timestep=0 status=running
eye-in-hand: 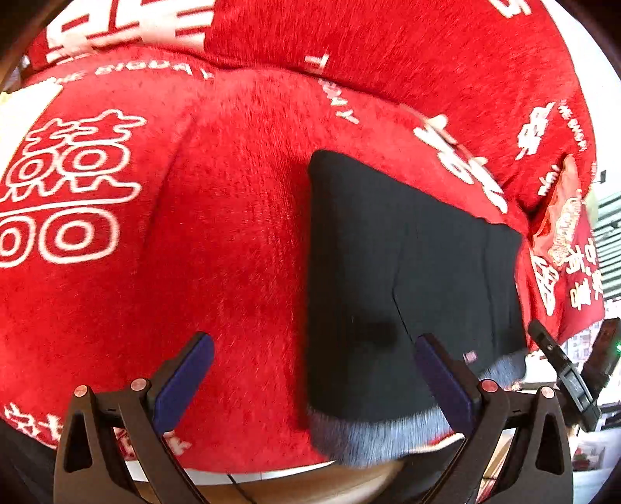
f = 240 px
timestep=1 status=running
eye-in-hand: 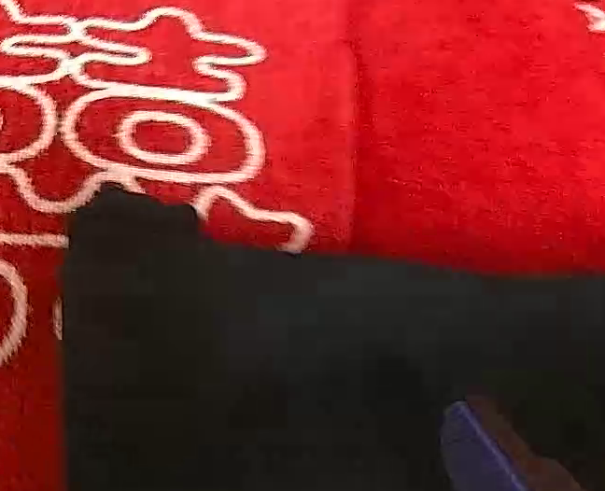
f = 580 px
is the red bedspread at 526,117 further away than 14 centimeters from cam Yep
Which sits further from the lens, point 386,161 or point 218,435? Point 386,161
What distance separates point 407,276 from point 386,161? 11.3 centimeters
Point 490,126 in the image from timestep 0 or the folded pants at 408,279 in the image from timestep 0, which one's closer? The folded pants at 408,279 in the image from timestep 0
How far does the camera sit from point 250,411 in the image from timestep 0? 14.6 centimeters
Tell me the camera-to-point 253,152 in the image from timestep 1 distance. 23.9 centimeters
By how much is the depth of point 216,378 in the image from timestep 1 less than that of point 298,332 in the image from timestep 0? 2.8 centimeters
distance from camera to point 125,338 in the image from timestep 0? 12.6 centimeters
